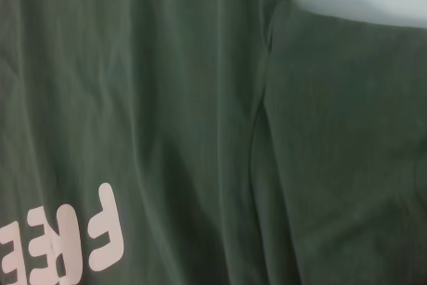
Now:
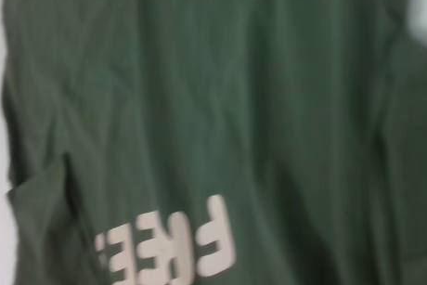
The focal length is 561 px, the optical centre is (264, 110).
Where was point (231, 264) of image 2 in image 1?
[121, 255]
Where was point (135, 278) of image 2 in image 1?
[27, 279]
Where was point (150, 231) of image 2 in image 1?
[41, 227]
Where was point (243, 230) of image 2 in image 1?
[133, 219]
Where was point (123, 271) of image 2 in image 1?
[15, 272]
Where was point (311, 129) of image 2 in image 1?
[197, 105]
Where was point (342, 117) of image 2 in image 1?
[227, 89]
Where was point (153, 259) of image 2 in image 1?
[45, 257]
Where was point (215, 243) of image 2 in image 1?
[107, 234]
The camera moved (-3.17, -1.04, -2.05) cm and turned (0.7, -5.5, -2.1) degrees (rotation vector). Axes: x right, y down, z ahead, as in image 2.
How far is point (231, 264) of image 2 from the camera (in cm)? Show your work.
Match in image 1: (121, 255)
Lens distortion: small
Without the rotation = (121, 255) rotated by (-0.7, 5.5, 2.1) degrees = (172, 255)
Disparity in x = 172 - 231 = -59 px
Pixels from centre = 172 - 264 = -92 px
Depth = (focal length · move right - pixels from centre · move ahead) / disparity = (561 · (-3.17) - (-92) · (-2.05)) / (-59) = (-1778.37 - 188.6) / (-59) = -1966.97 / (-59) = 33.3 cm
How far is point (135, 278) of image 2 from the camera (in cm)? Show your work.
Match in image 1: (27, 279)
Lens distortion: small
Without the rotation = (27, 279) rotated by (-0.7, 5.5, 2.1) degrees = (82, 273)
Disparity in x = 82 - 135 = -53 px
Pixels from centre = 82 - 264 = -182 px
Depth = (focal length · move right - pixels from centre · move ahead) / disparity = (561 · (-3.17) - (-182) · (-2.05)) / (-53) = (-1778.37 - 373.1) / (-53) = -2151.47 / (-53) = 40.6 cm
